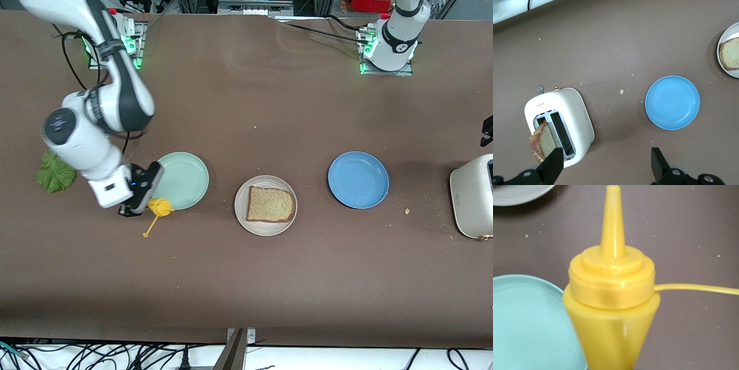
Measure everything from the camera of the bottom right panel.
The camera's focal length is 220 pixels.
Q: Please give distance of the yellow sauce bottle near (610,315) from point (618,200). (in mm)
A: approximately 45 mm
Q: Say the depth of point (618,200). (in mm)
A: approximately 85 mm
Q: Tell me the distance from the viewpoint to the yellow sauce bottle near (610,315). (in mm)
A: approximately 85 mm
